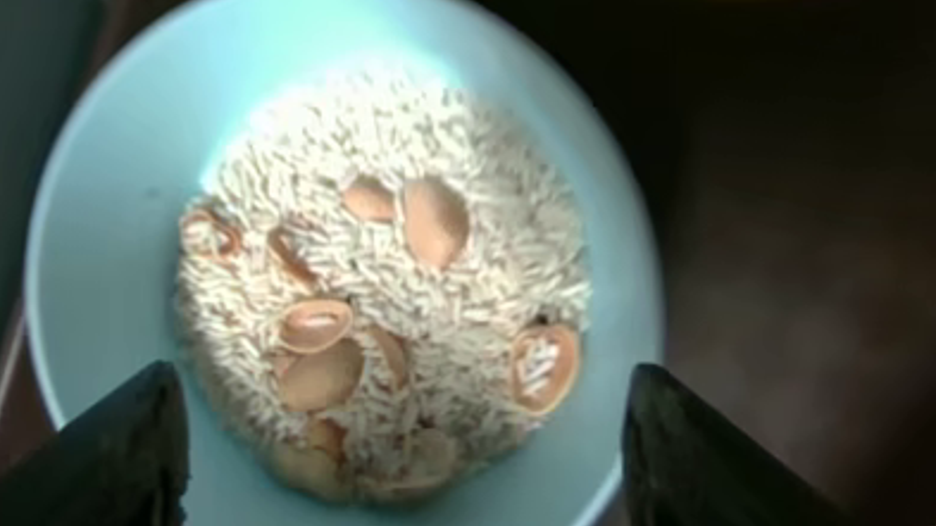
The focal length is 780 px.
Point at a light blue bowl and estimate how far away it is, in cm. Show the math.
Position in the image: (289, 24)
Endpoints: (27, 276), (658, 276)
Apparent size = 658 − 27 = 631 px
True size ≈ 12.3 cm
Distance = focal length × true size / apparent size = 780 × 12.3 / 631 = 15.2 cm
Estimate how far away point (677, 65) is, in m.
0.170
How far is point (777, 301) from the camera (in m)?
0.166
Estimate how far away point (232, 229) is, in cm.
18.1
